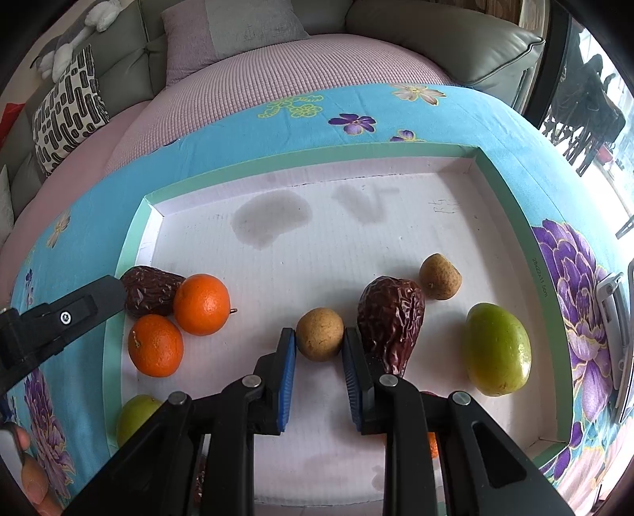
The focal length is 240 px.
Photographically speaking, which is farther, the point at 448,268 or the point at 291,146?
the point at 291,146

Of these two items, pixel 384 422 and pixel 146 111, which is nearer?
pixel 384 422

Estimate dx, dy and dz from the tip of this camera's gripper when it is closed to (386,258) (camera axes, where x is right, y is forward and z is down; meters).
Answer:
(0.043, 0.018, -0.045)

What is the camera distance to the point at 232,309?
0.14 metres

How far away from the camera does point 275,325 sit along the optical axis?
13.8cm

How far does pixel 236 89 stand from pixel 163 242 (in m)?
0.30

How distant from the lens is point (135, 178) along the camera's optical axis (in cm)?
23.4

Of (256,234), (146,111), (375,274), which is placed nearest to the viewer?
(375,274)

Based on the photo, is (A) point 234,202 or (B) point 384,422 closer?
(B) point 384,422

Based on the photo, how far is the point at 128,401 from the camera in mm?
97

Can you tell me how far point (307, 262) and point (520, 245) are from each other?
0.15 m

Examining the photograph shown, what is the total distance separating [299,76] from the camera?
29.4 centimetres

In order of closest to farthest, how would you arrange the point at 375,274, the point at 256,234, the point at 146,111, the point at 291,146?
the point at 375,274, the point at 256,234, the point at 291,146, the point at 146,111

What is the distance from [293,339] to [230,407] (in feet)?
0.17

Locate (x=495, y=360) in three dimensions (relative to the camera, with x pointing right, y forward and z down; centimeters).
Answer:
(8.5, 8.6, 4.1)

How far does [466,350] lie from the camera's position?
0.10 meters

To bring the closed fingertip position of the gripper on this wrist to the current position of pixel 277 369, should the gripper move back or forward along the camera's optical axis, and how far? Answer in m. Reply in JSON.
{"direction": "back", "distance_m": 0.045}

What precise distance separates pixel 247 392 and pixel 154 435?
0.04m

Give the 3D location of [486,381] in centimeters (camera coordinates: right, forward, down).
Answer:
(8.3, 8.9, 5.3)

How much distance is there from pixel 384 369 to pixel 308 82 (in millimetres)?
388

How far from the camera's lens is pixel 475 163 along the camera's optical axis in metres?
0.16

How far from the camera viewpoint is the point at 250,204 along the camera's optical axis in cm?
17.9

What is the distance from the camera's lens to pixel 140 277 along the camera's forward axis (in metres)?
0.13

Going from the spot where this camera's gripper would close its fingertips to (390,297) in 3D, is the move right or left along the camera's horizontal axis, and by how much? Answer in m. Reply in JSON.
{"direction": "right", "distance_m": 0.033}

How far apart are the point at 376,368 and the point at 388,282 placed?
4.3cm

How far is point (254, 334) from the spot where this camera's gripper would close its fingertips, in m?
0.04

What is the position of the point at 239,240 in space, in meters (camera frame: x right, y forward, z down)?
(-0.054, 0.166, -0.023)
